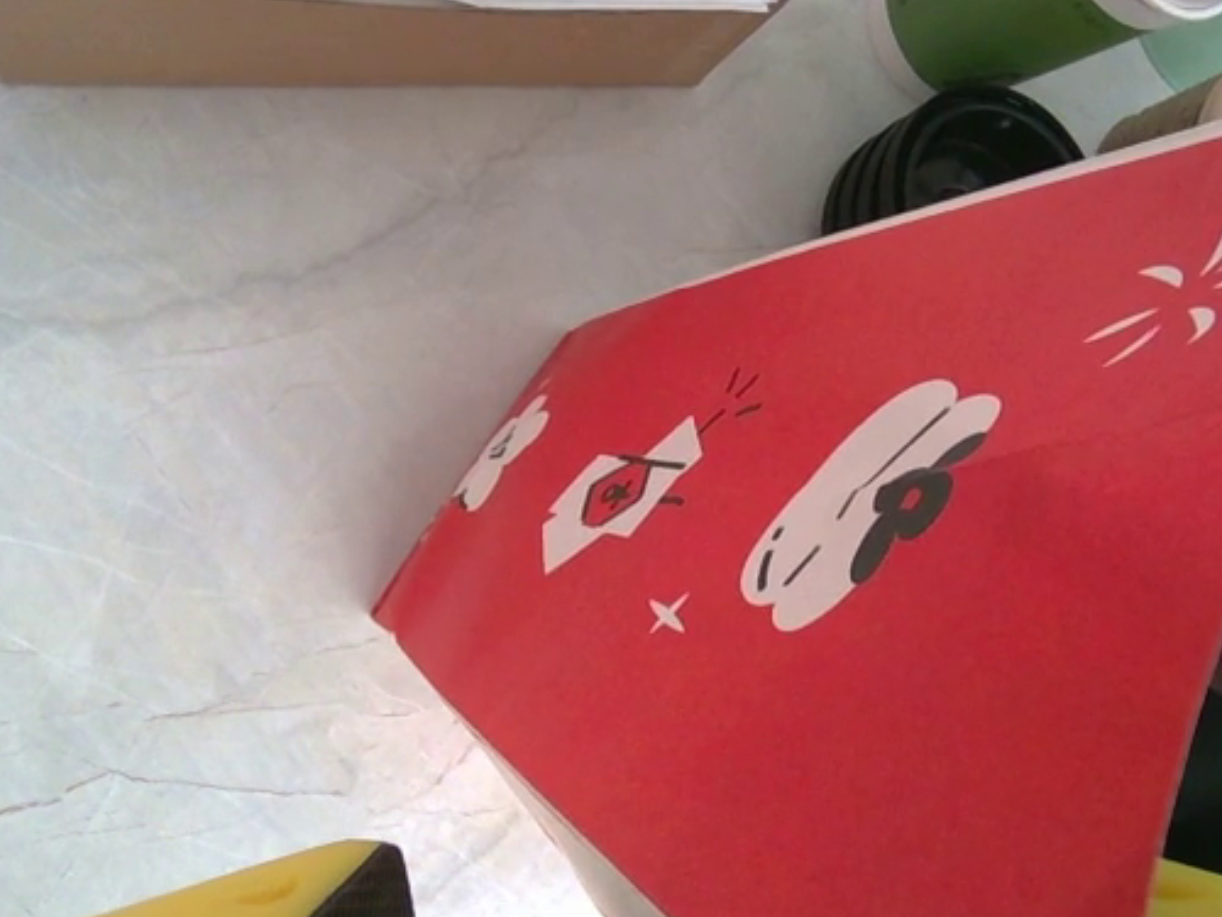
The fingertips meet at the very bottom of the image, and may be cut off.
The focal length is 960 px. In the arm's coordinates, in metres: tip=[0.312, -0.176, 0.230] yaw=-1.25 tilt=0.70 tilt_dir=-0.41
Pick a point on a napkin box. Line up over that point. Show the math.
Napkin box: at (375, 11)
Going straight down, the gripper lands at: (346, 680)
Offset right in the image ≈ -0.004 m
Offset up in the image ≈ 0.169 m
Image right, in the arm's axes = (cos(yaw), sin(yaw)) = (cos(-1.25), sin(-1.25)) = (0.315, -0.949)
Image up, in the arm's axes = (-sin(yaw), cos(yaw)) = (0.949, 0.315)
Move = offset right · image right + offset up · image up = -0.004 · (0.315, -0.949) + 0.169 · (0.949, 0.315) = (0.159, 0.057) m
Goal = tip + move = (0.312, -0.176) + (0.159, 0.057) = (0.471, -0.119) m
Distance to move = √(0.159² + 0.057²) = 0.169 m
Lined up before the move (within 0.02 m)? 0.169 ≥ 0.02, so no
